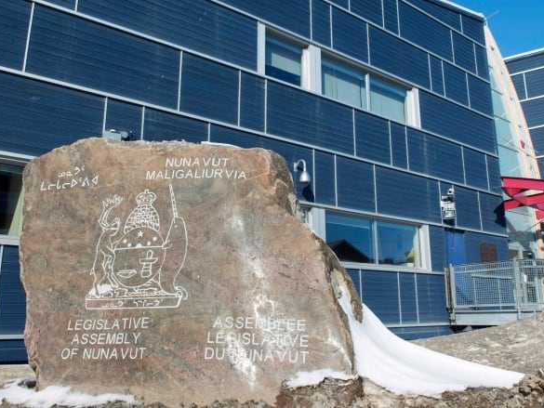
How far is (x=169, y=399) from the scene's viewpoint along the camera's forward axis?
5.02m

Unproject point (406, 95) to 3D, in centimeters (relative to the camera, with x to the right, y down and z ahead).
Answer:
(385, -310, 1528)

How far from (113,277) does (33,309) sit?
866 mm

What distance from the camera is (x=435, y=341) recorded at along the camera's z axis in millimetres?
10750

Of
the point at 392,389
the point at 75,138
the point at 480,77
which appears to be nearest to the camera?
the point at 392,389

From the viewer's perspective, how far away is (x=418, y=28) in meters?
16.0

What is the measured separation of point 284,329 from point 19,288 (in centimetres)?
520

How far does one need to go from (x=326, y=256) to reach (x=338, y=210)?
277 inches

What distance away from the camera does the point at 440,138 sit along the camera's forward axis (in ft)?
50.4

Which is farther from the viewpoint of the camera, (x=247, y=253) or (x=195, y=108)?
(x=195, y=108)

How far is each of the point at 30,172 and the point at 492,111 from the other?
50.5 ft

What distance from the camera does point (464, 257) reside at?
15.0 meters

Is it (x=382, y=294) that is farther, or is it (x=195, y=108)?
(x=382, y=294)

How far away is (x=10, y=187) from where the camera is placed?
8.78 m

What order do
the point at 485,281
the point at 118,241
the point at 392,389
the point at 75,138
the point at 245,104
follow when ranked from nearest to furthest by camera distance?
the point at 392,389
the point at 118,241
the point at 75,138
the point at 245,104
the point at 485,281

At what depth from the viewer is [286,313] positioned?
16.9 feet

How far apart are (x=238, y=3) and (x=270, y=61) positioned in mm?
1428

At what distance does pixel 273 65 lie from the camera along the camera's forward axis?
1248 centimetres

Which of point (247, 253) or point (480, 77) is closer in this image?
point (247, 253)

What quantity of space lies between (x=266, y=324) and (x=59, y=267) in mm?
2285

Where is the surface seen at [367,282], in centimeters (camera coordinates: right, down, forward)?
(223, 184, 1249)

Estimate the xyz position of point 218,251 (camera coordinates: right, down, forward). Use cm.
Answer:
(-54, 48, 549)

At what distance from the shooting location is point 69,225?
586 cm
